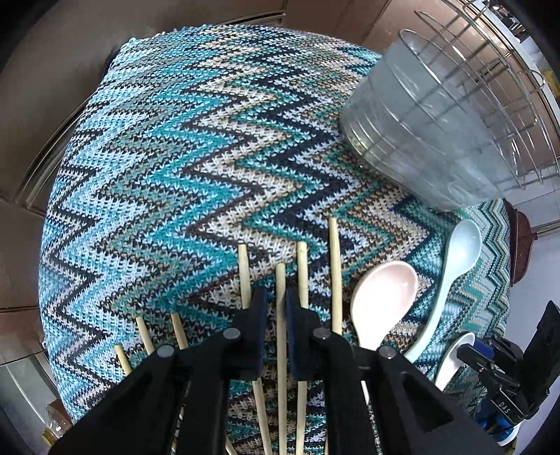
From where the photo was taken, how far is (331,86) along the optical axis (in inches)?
6.19

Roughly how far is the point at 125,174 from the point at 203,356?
0.412 ft

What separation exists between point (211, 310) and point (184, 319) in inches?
0.70

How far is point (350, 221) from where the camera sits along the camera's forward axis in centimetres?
13.7

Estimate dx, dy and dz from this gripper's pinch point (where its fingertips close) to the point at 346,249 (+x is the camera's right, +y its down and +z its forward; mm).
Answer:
(45, -26, 3)

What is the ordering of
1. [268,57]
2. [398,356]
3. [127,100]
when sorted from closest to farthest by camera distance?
[398,356] < [127,100] < [268,57]

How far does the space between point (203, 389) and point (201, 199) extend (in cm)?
10.2

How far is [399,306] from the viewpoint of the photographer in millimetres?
120

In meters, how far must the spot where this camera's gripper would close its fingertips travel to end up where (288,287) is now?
0.011

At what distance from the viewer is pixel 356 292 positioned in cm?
11.2

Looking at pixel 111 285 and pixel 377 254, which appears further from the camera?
pixel 377 254

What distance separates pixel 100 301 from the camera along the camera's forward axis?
0.100 meters

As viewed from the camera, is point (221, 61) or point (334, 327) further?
point (221, 61)

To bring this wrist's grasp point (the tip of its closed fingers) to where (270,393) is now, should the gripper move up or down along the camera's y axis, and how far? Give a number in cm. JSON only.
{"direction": "down", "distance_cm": 6.6}

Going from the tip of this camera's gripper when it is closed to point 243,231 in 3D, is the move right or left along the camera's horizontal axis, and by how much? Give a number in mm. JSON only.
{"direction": "left", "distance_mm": 20}

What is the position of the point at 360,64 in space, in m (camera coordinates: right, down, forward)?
(0.093, -0.192, 0.171)

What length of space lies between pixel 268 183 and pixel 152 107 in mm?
116

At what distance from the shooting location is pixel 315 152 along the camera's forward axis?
0.141 metres

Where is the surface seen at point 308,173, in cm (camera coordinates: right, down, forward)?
(2.1, -4.2, 13.7)

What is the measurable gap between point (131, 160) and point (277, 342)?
0.504 feet

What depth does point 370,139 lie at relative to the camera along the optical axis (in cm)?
12.5

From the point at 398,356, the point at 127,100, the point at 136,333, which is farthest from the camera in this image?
the point at 127,100

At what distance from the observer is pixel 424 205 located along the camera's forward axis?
0.156 metres

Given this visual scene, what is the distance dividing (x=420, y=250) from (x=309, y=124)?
0.434ft

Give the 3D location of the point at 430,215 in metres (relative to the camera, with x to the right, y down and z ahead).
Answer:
(0.137, -0.018, 0.156)

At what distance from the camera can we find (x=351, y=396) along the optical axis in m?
0.048
